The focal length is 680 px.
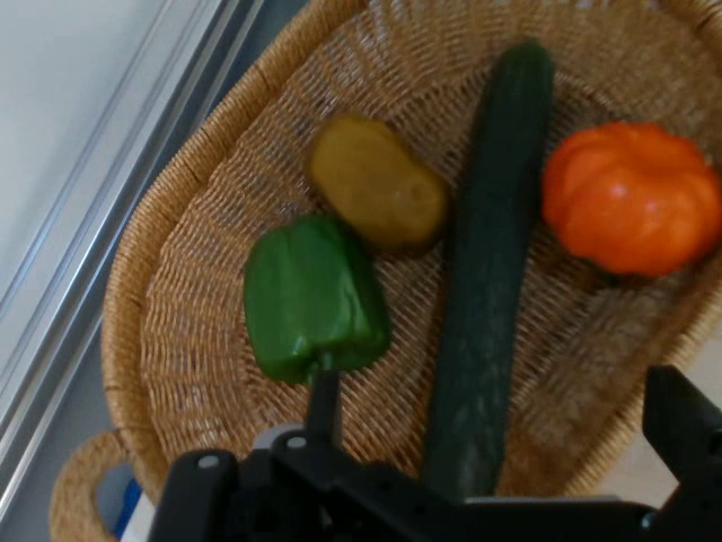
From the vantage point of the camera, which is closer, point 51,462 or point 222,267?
point 222,267

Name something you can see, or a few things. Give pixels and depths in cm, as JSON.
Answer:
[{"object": "long dark cucumber", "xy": [492, 261], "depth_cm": 33.0}, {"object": "orange-red tomato", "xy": [632, 199], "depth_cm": 30.5}, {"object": "brown potato", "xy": [378, 199], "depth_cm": 36.0}, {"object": "basket", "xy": [169, 294], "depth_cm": 39.2}, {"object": "green pepper", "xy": [314, 298], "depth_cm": 33.5}]

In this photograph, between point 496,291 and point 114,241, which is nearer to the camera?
point 496,291

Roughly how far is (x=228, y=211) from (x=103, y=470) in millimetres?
163

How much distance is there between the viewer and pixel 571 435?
1.057 feet

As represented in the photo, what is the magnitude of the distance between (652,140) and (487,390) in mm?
144

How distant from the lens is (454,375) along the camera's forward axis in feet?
1.014

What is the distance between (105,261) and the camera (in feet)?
1.605

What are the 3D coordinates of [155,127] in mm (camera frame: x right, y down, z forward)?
(-152, -106, 506)

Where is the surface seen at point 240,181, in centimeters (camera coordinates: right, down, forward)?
(-7.2, -5.3, 40.7)

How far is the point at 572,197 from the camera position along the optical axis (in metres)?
0.320

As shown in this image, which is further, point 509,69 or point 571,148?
point 509,69

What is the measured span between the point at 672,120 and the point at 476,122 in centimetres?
10.5

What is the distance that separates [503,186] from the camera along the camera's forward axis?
0.348 m

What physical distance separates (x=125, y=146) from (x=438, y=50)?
0.239 meters

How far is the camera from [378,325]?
1.145ft

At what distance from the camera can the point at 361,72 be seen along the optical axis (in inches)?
16.73

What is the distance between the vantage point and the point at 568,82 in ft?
1.332
